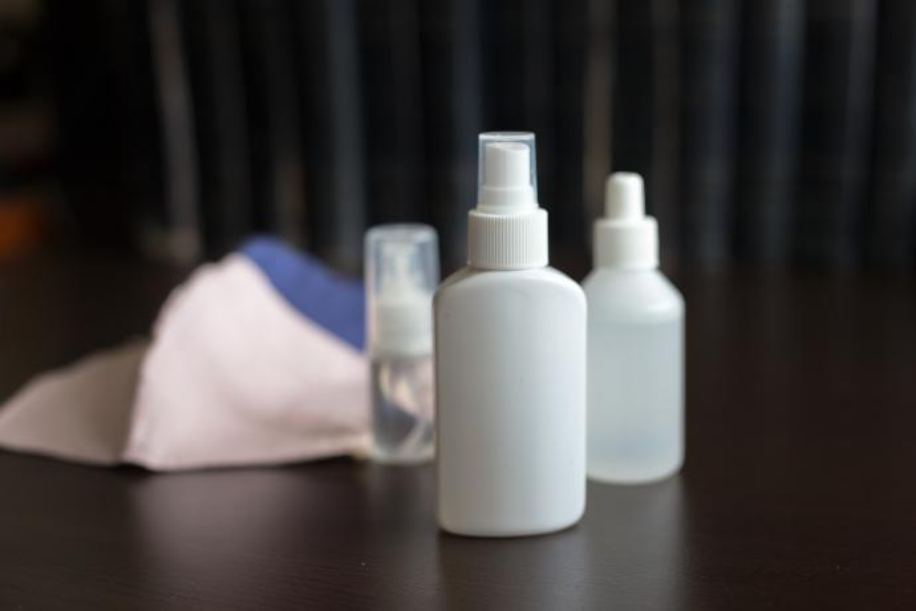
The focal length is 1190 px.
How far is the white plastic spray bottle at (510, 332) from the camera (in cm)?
50.6
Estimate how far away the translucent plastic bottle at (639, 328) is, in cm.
57.1
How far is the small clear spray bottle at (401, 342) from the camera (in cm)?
62.6
